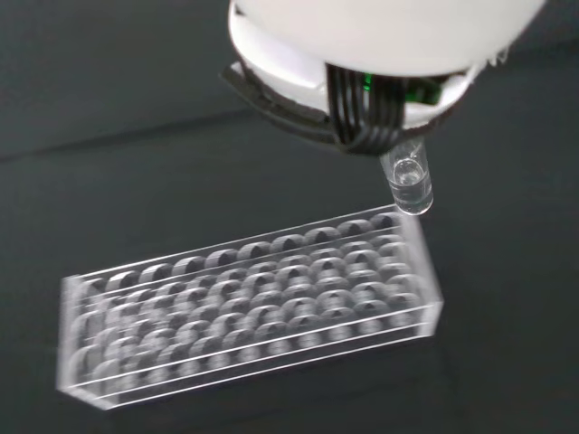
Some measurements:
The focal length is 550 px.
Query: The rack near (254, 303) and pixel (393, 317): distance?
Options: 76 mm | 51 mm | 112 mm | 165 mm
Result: 112 mm
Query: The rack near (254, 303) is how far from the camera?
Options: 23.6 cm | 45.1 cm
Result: 45.1 cm
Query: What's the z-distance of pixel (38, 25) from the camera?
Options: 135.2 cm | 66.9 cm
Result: 66.9 cm
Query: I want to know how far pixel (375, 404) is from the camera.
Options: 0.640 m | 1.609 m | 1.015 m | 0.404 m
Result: 0.404 m
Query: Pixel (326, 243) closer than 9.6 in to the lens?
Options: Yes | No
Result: No
